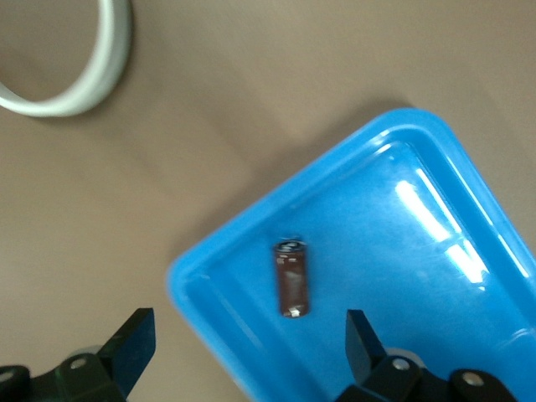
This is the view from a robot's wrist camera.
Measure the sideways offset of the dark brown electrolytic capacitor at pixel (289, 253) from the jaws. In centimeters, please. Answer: 2.5 cm to the right or so.
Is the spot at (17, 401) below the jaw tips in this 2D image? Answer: Yes.
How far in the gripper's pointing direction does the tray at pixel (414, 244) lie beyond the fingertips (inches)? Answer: About 4.3 in, forward only.
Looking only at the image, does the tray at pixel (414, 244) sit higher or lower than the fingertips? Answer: In the image, the tray at pixel (414, 244) appears higher than the fingertips.
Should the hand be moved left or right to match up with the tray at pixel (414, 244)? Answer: Looks like right.
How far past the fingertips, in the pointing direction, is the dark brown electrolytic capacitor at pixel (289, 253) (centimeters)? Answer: Approx. 10.1 cm.
